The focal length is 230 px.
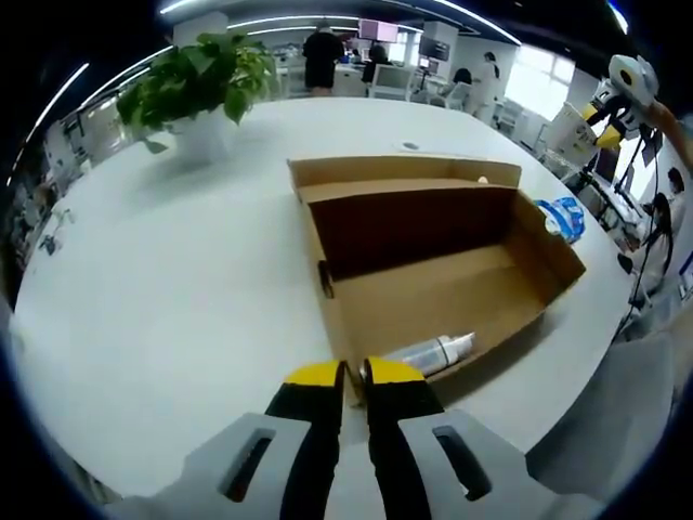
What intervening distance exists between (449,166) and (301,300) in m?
0.35

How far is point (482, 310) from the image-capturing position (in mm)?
227

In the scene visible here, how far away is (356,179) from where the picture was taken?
0.34 metres

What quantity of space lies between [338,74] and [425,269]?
2.96m

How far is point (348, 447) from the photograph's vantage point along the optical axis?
138 mm

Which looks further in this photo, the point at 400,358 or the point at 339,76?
the point at 339,76

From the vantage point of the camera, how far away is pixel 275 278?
0.23 metres

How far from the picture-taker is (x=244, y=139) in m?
0.48

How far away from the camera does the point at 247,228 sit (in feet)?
0.92

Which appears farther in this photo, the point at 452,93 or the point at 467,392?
the point at 452,93

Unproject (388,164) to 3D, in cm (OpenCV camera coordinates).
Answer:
(5.3, -15.1, 34.6)

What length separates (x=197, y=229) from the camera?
10.73 inches

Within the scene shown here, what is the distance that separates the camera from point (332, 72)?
78.34 inches

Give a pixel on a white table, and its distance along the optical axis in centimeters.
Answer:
(162, 283), 21.1 centimeters

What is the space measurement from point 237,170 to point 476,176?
0.43 metres

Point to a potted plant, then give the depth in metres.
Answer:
(199, 92), 0.243 metres

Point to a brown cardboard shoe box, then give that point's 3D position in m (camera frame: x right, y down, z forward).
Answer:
(433, 272), at (0.092, 0.017, 0.256)

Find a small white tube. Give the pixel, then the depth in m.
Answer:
(433, 352), 0.169 m

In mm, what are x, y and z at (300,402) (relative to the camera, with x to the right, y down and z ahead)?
(-19, 50, 66)

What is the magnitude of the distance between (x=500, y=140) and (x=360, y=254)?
3.096ft

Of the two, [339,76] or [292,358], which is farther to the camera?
[339,76]
